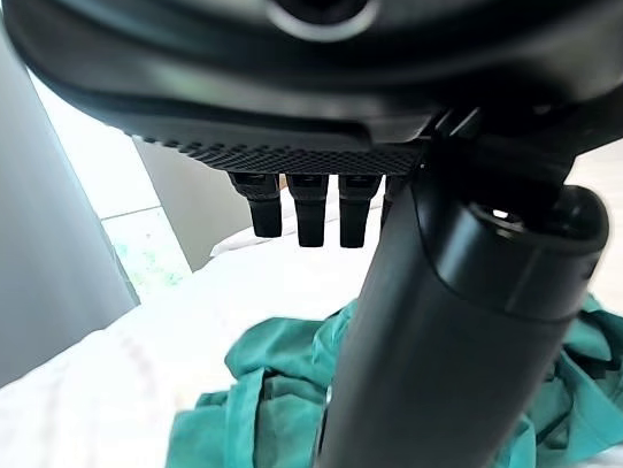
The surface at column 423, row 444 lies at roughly 7.0 centimetres from the camera.
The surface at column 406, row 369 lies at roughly 6.4 centimetres from the camera.
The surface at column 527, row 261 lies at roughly 4.8 centimetres from the camera.
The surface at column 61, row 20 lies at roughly 5.1 centimetres from the camera.
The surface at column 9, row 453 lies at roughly 30.7 centimetres from the camera.
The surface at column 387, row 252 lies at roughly 6.5 centimetres from the camera.
